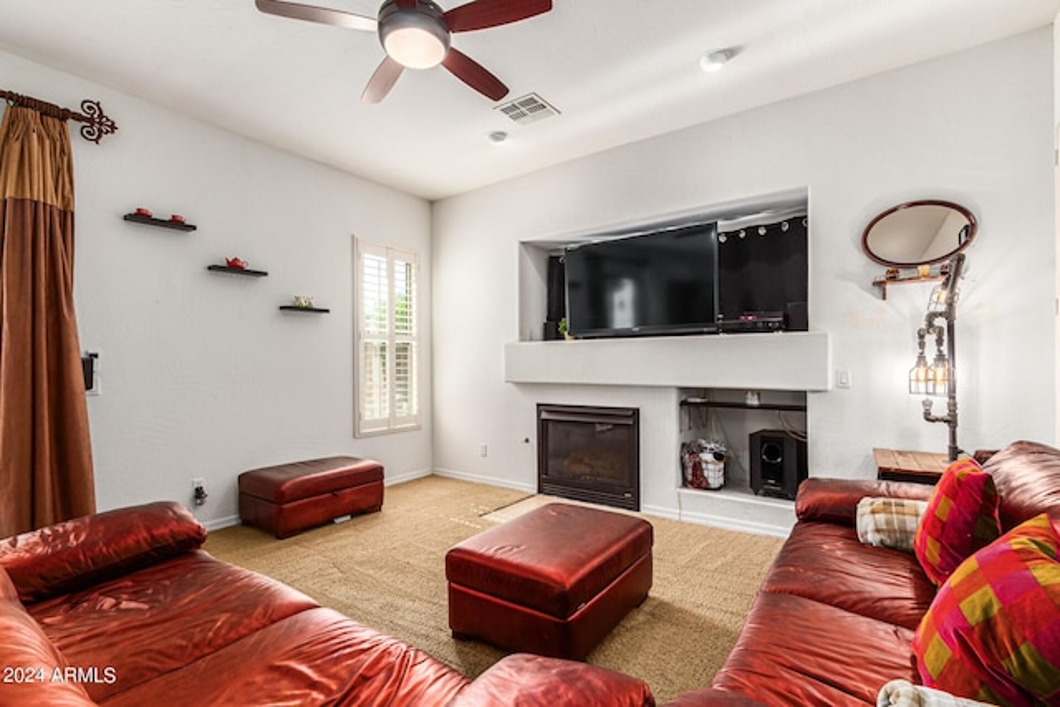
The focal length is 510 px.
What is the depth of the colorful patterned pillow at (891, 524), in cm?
200.4
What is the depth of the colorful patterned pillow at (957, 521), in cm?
160.5
